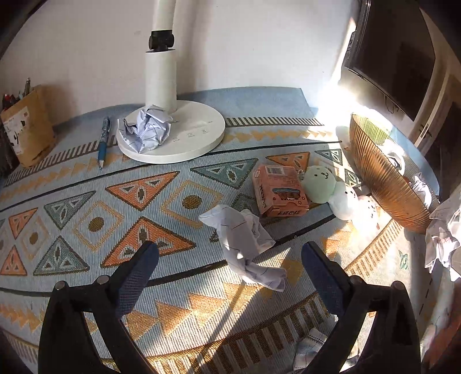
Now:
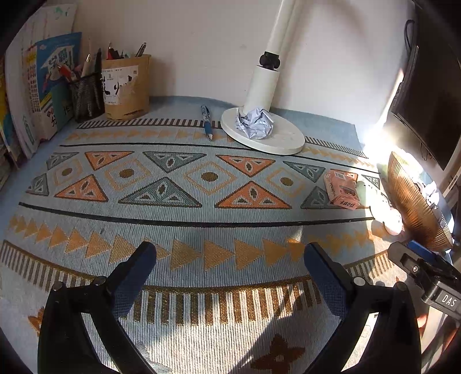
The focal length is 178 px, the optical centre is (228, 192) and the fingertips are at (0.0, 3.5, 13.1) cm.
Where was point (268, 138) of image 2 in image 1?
[167, 144]
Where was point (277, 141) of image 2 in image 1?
[181, 143]
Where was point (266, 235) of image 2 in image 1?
[159, 296]
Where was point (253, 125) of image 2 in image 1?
[143, 132]
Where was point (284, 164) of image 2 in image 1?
[192, 172]
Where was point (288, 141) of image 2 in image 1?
[198, 136]
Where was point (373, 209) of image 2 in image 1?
[332, 204]
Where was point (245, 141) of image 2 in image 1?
[137, 157]
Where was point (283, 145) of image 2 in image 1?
[189, 146]
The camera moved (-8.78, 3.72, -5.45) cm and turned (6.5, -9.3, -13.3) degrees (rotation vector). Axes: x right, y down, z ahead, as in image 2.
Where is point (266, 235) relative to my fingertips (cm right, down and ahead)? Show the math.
Same point in image 1: (159, 296)
Lens distortion: too large to triangulate
Depth ≈ 16.2 cm
Right of the camera ≈ 3.6 cm
Down from the camera ≈ 4.1 cm
From the fingertips = (right, down, depth) − fingertips = (3.6, 4.1, 16.2) − (0.0, 3.5, 13.1) = (3.6, 0.6, 3.1) cm
Would closing now pinch that exact spot? no
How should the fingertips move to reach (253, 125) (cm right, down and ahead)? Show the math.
Same point in image 1: (143, 132)
Lens distortion: too large to triangulate
Depth ≈ 24.7 cm
Right of the camera ≈ 3.8 cm
Down from the camera ≈ -9.9 cm
From the fingertips = (right, down, depth) − fingertips = (3.8, -9.9, 24.7) − (0.0, 3.5, 13.1) = (3.8, -13.4, 11.6) cm
Would closing now pinch that exact spot? no
